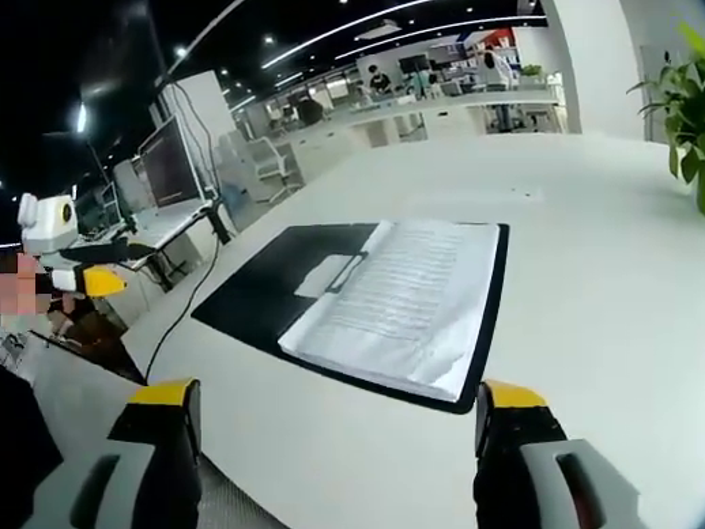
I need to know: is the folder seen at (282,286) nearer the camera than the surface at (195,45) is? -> yes
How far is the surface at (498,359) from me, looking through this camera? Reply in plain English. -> Approximately 0.24 m.
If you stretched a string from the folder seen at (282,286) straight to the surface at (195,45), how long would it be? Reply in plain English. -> Roughly 4.37 m in a straight line.
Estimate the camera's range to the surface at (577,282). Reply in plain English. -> 0.27 m or so.
